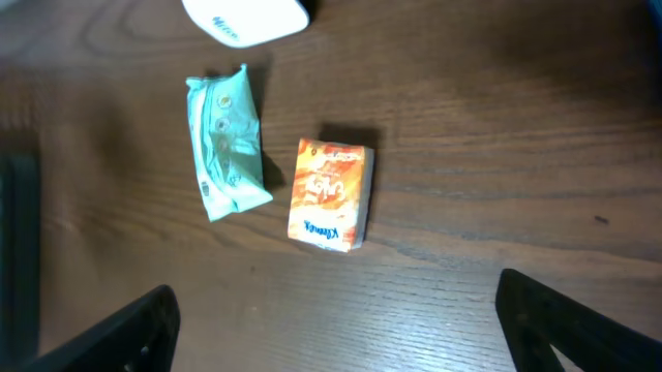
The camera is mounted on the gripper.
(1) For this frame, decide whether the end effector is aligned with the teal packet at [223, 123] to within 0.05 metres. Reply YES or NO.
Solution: NO
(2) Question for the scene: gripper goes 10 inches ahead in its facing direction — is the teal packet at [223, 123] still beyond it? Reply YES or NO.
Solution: NO
